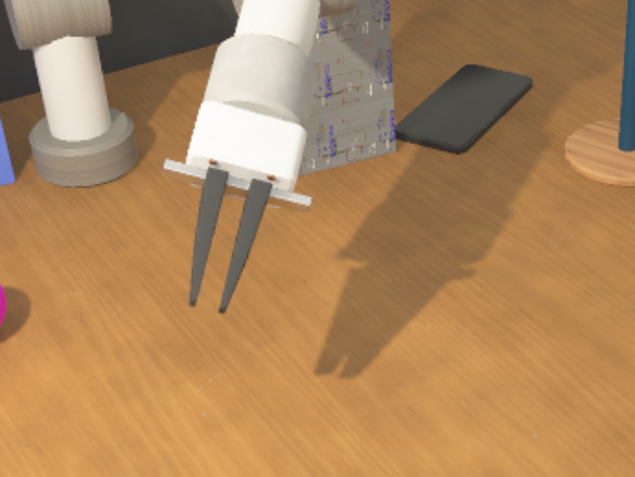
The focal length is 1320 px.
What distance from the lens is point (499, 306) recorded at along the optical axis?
2.946 feet

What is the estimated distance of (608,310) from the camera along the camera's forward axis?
0.885 m

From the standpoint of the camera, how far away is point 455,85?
116.1cm

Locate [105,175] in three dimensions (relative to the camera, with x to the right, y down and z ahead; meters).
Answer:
(-0.163, -0.048, 1.063)

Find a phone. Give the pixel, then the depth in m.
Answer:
(462, 109), 1.123 m

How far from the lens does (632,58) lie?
1.002 metres

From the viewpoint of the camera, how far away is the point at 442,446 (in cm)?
78.5

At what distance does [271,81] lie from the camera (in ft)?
2.555

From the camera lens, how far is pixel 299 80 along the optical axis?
79.1cm

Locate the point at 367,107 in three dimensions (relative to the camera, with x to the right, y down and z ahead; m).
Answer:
(0.040, -0.104, 1.053)

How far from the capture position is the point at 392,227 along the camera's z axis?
0.991 meters
